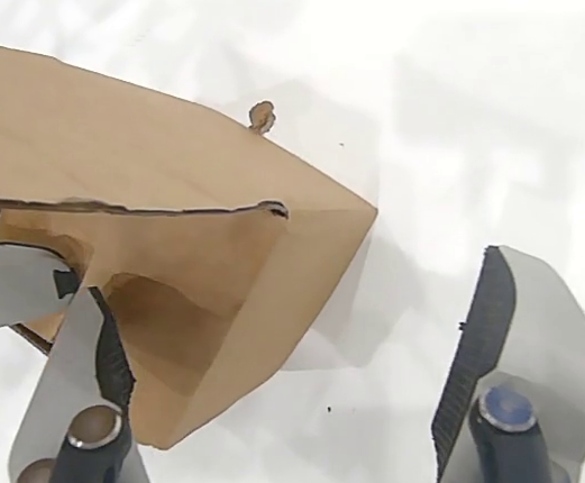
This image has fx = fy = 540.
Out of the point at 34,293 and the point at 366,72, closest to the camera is the point at 34,293.
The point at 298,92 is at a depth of 21 cm.
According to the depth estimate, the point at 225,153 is 16 cm from the camera.
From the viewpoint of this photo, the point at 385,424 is 21 cm away.
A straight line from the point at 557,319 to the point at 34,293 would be 13 cm long.
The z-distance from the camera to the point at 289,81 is 21 cm.
